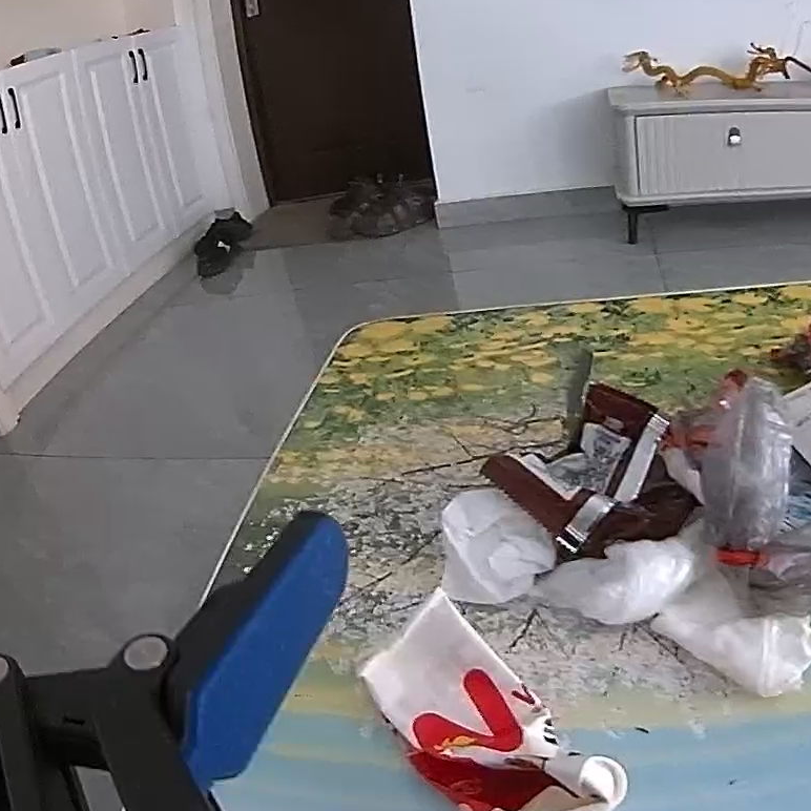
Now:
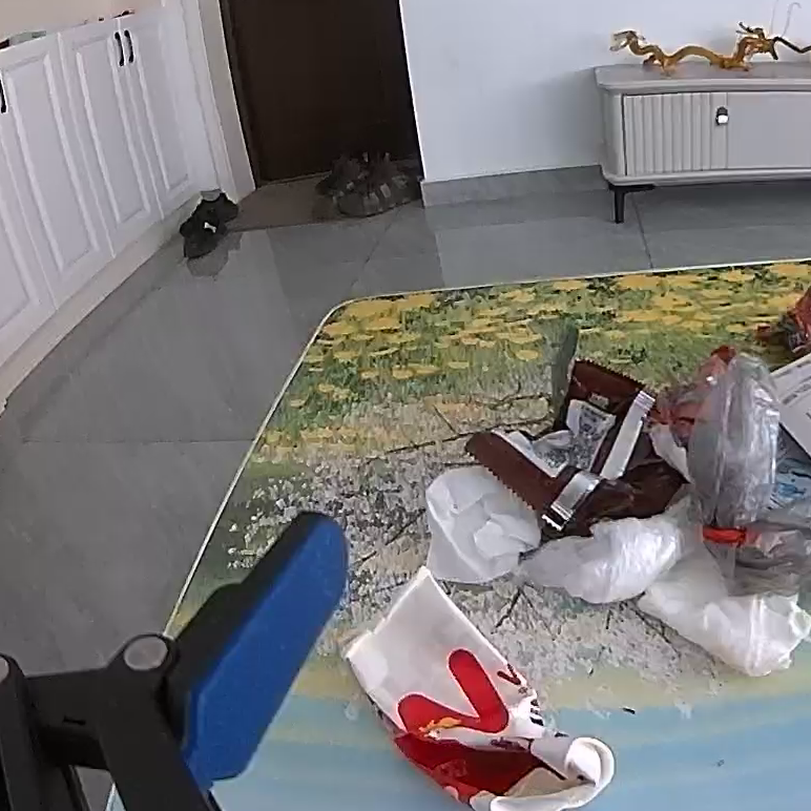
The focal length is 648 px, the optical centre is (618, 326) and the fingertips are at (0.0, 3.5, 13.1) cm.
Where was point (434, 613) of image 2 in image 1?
[449, 634]
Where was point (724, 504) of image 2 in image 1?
[737, 527]
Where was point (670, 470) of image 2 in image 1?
[684, 492]
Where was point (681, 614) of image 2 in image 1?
[694, 635]
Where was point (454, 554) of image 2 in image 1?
[469, 575]
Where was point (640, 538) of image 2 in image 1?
[654, 561]
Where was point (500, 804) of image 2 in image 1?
out of view
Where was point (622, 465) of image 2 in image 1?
[636, 488]
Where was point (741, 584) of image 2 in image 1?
[754, 606]
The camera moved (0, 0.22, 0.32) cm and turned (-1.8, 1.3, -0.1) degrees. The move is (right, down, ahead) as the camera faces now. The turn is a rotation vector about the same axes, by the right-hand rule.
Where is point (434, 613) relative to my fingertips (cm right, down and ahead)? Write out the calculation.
Same point in image 1: (449, 634)
Lens distortion: too large to triangulate
Depth by eye ≈ 23.4 cm
Right of the camera ≈ -7.4 cm
Down from the camera ≈ 11.5 cm
Offset = (right, down, depth) - fingertips = (-7.4, 11.5, 23.4) - (0.0, 3.5, 13.1) = (-7.4, 8.0, 10.3) cm
Between the fingers? no
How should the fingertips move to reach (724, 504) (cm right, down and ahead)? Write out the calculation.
Same point in image 1: (737, 527)
Lens distortion: small
Corrected for the turn = (737, 527) rotated by (1.8, -1.3, 0.1) degrees = (721, 504)
Disparity in x = 721 - 724 = -3 px, too small to triangulate
Depth by eye ≈ 25.7 cm
Right of the camera ≈ 4.3 cm
Down from the camera ≈ 7.3 cm
Offset = (right, down, depth) - fingertips = (4.3, 7.3, 25.7) - (0.0, 3.5, 13.1) = (4.3, 3.8, 12.6) cm
Between the fingers? no
